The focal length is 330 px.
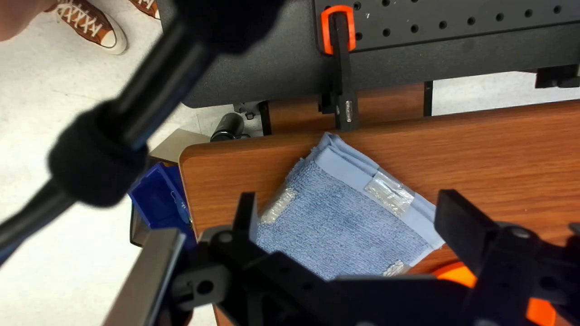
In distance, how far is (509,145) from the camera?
1.080 feet

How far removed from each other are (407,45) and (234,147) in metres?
0.19

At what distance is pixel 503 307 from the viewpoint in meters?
0.07

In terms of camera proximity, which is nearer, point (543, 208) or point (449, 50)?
point (449, 50)

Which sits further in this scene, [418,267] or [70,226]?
[70,226]

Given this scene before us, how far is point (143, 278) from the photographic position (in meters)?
0.09

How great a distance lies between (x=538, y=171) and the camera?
340 mm

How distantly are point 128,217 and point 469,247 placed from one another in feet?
3.94

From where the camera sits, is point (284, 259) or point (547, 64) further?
point (547, 64)

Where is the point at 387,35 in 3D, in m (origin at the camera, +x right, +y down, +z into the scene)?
(0.090, -0.119, 0.306)

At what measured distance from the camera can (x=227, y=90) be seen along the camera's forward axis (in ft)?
1.05

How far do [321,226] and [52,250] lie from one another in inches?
49.20

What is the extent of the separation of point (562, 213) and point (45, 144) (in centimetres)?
128.9

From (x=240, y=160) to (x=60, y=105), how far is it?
0.97 metres

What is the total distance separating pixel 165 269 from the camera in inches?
3.83

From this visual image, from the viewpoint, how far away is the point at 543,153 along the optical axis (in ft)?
1.09

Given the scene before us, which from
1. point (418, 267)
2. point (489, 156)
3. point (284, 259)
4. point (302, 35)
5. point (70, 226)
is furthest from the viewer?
point (70, 226)

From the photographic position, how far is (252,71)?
0.31 meters

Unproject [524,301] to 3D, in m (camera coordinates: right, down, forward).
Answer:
(0.055, 0.032, 0.078)

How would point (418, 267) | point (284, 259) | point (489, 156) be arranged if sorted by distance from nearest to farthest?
point (284, 259)
point (489, 156)
point (418, 267)

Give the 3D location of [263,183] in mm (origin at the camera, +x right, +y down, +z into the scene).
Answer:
(-26, 20, 337)

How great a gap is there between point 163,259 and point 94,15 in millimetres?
1002

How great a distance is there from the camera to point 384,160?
1.084 ft
